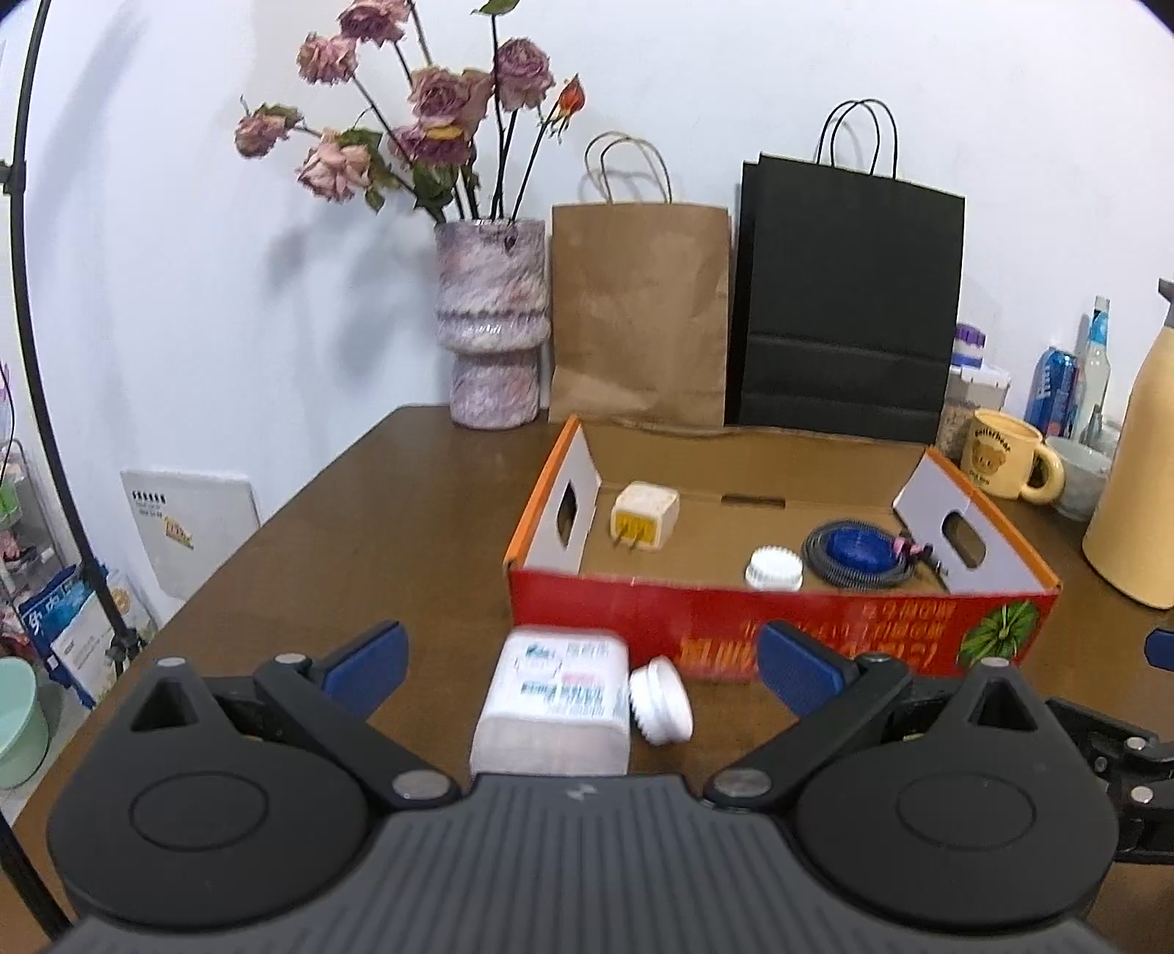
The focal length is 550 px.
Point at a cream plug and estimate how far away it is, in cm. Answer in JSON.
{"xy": [645, 516], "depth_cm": 39.4}
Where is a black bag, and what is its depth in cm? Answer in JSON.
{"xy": [851, 301], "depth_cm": 51.5}
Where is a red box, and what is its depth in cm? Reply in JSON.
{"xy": [722, 621], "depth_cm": 26.1}
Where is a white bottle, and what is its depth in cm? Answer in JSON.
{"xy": [554, 701], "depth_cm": 22.2}
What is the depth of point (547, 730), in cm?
20.7
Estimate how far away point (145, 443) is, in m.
0.844
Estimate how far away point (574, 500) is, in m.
0.406
